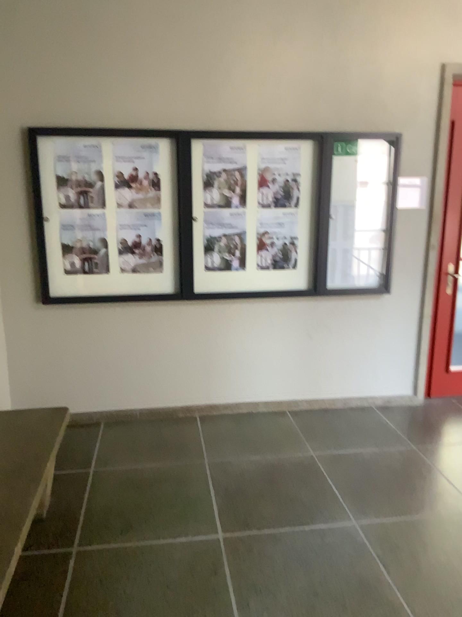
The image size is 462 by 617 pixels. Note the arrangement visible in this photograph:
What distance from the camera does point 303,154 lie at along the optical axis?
3482 mm

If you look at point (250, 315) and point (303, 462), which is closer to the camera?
point (303, 462)

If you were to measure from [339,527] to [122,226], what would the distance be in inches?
88.0

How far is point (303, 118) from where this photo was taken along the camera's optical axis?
11.3 ft

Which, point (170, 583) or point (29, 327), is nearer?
point (170, 583)

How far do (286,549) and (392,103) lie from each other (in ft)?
9.47

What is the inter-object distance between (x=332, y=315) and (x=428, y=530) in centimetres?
166

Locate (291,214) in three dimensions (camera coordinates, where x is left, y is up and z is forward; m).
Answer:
(-0.43, 0.61, 3.57)

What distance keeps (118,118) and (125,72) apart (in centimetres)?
28

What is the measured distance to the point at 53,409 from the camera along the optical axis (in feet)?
8.76

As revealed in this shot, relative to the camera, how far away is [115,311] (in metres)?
3.53

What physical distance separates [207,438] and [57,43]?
2.66 m

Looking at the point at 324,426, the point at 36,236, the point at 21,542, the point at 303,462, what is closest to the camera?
the point at 21,542

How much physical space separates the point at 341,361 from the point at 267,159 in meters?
1.59

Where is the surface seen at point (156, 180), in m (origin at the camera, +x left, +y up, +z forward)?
(0.49, 0.80, 3.38)

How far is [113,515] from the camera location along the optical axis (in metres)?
2.57

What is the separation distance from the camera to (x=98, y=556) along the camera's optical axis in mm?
2283

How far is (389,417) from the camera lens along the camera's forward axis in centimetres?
371

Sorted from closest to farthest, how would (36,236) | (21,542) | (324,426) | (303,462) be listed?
(21,542) → (303,462) → (36,236) → (324,426)

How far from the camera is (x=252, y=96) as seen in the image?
11.1 ft

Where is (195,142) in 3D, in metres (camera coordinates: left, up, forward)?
(0.23, 1.05, 3.37)

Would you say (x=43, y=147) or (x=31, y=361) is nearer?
(x=43, y=147)

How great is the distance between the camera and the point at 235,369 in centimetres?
376
